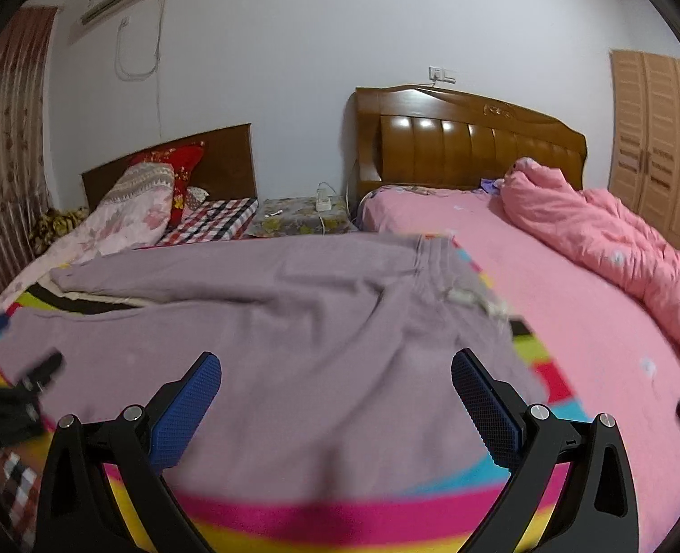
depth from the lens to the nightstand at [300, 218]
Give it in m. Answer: 1.335m
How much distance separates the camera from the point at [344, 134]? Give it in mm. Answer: 1485mm
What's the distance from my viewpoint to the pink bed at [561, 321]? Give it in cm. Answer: 45.1cm
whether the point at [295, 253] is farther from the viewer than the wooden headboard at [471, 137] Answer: No
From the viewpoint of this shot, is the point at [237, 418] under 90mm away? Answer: No
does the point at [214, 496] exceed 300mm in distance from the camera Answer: No
